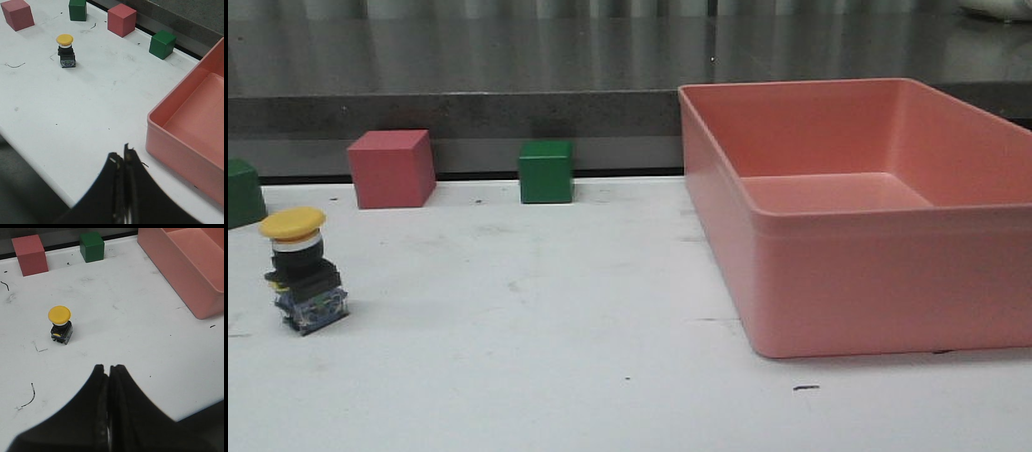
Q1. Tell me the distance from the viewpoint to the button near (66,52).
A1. Its depth is about 21.3 in.

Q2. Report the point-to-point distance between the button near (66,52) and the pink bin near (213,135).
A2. Just about 14.7 in.

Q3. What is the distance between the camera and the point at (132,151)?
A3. Maybe 4.3 in.

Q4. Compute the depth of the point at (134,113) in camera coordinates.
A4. 19.6 in, roughly.

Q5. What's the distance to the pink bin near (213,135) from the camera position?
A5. Depth: 18.2 in.

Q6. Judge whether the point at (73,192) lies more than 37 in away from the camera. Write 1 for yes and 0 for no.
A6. 0

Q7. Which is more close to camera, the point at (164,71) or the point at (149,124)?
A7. The point at (149,124) is closer.

